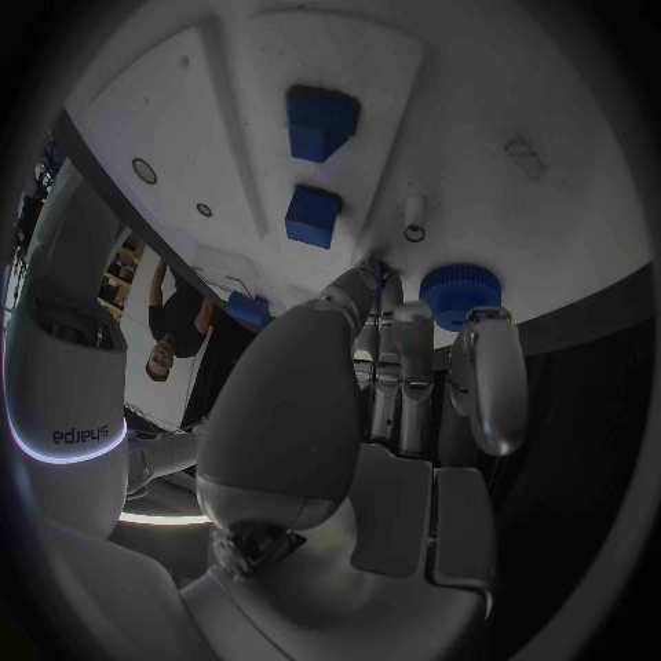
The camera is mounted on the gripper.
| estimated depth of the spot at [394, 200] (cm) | 6.9 |
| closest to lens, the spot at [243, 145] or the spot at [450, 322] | spot at [243, 145] |
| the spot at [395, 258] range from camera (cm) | 10.1 |
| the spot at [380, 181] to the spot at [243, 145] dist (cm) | 6.1 |
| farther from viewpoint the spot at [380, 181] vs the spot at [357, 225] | spot at [357, 225] |
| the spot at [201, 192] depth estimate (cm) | 8.3 |
